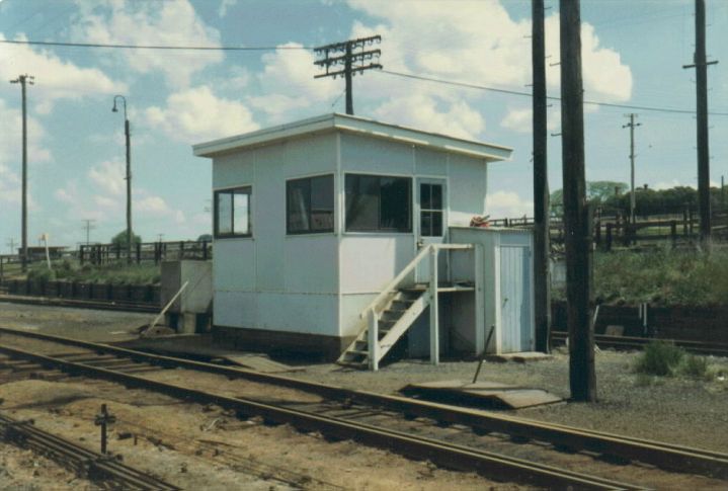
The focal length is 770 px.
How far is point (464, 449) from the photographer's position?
24.3ft

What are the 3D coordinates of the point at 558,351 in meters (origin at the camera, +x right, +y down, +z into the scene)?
(4.26, 2.33, 16.95)

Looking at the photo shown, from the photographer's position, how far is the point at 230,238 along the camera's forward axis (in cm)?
1789

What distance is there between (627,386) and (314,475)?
6.56 meters

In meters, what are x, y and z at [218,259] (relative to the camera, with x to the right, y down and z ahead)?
(-3.45, 0.34, 18.33)

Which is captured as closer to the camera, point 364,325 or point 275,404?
point 275,404

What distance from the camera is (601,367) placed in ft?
45.6

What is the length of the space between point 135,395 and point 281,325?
4999 mm

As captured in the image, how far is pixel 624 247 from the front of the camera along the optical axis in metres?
26.1

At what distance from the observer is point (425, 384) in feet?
36.4

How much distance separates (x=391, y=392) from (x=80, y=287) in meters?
29.8

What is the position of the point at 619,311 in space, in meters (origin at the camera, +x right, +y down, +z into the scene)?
(6.21, 1.60, 18.84)

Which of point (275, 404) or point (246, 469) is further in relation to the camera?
point (275, 404)

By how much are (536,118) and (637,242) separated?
1342 cm

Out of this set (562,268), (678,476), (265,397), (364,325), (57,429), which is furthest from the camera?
(562,268)

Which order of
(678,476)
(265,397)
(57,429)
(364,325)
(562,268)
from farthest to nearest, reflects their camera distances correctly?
(562,268) > (364,325) > (265,397) > (57,429) > (678,476)

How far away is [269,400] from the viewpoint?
1088cm

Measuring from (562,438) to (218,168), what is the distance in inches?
485

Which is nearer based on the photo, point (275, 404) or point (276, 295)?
point (275, 404)

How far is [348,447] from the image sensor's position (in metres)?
8.06

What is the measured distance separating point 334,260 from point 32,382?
5725 millimetres

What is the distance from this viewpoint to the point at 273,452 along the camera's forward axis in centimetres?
793

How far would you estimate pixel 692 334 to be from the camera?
673 inches
